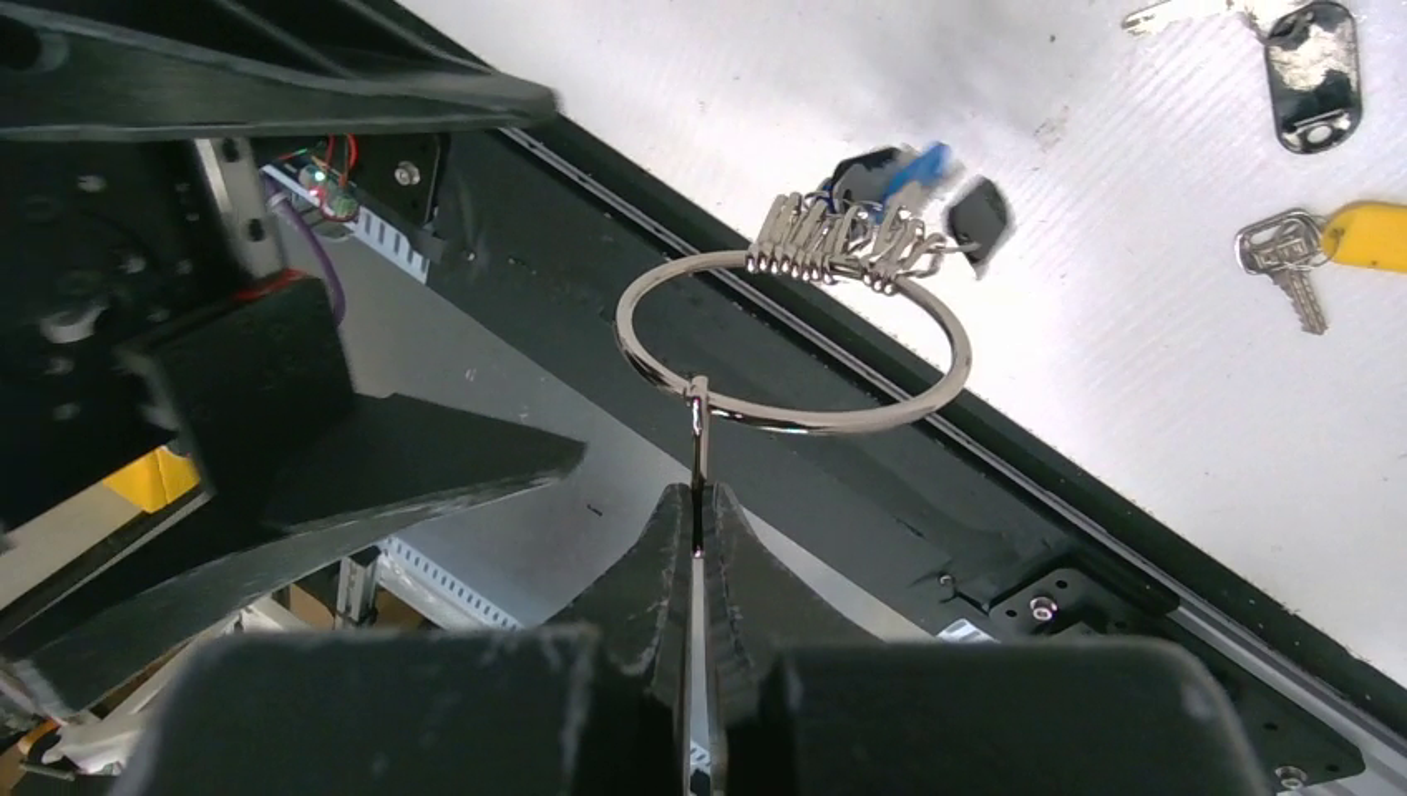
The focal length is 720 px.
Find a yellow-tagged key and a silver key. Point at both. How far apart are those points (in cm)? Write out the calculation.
Yellow-tagged key: pixel (1364, 231), depth ~ 25.0 cm
Silver key: pixel (1276, 244), depth ~ 26.4 cm
Offset across the image ~ 1.9 cm
Depth offset = 26.4 - 25.0 = 1.4 cm
Distance = sqrt(offset across the image**2 + depth offset**2) = sqrt(1.9**2 + 1.4**2) = 2.4 cm
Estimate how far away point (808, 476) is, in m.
0.432
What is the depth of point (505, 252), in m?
0.423
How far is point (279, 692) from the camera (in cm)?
3.1
